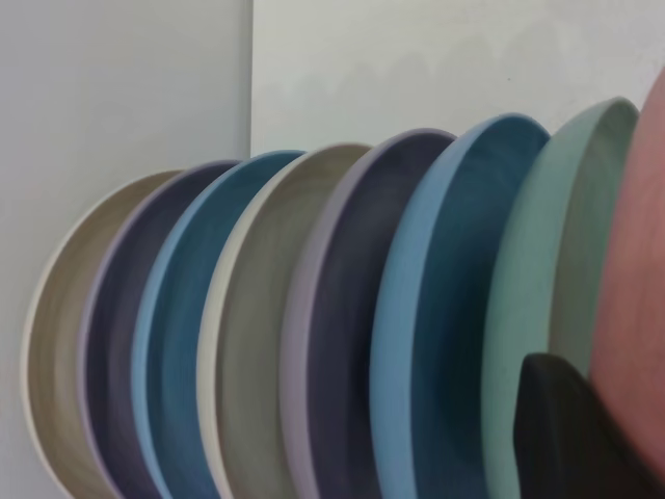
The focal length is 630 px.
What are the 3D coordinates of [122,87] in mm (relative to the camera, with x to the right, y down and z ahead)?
(-144, -112, 423)

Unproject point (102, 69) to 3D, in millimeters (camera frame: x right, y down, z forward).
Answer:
(-152, -121, 413)

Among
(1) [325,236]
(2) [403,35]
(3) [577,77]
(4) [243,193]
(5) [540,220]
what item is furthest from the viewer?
(2) [403,35]

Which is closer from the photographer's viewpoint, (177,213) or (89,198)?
(177,213)

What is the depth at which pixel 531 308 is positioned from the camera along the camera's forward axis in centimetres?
17.6

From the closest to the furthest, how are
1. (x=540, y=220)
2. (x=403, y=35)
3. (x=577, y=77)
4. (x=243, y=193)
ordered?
(x=540, y=220) < (x=243, y=193) < (x=577, y=77) < (x=403, y=35)

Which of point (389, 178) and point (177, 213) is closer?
point (389, 178)

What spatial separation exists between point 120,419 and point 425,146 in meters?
0.177

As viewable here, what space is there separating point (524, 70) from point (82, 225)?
0.865 feet

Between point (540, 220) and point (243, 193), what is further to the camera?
point (243, 193)

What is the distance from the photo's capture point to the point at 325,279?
8.69 inches

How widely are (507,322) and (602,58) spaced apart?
0.240m

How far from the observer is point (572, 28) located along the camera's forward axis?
367mm

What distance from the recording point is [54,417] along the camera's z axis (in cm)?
30.1

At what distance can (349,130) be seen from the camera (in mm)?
452

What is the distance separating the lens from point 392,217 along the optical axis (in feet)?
0.830

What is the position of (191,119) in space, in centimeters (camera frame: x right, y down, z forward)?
(-10.8, -10.1, 46.7)

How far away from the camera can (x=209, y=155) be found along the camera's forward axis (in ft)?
1.568

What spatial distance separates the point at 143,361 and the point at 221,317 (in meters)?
0.039

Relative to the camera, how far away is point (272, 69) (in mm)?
490

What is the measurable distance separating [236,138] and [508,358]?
363mm

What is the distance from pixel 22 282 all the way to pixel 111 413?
0.133m

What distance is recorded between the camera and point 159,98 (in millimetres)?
446
